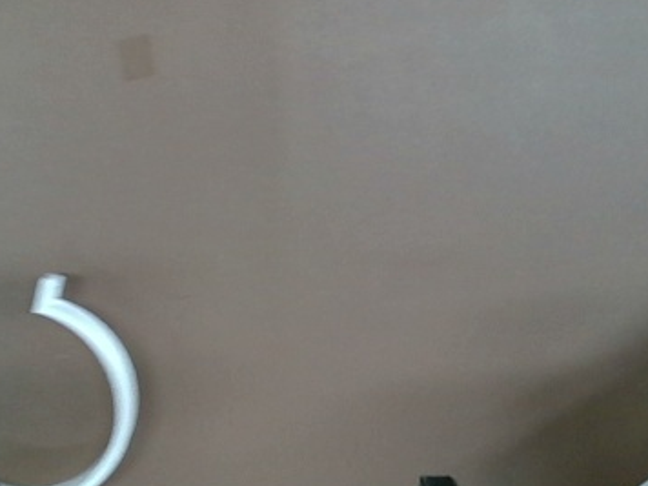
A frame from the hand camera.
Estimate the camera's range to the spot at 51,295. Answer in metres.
0.49
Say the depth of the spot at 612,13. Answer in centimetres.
52
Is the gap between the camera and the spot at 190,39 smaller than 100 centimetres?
Yep.
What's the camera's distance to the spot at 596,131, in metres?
0.53
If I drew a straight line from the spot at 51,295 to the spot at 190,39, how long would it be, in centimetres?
21
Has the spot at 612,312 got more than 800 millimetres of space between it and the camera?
Nope.
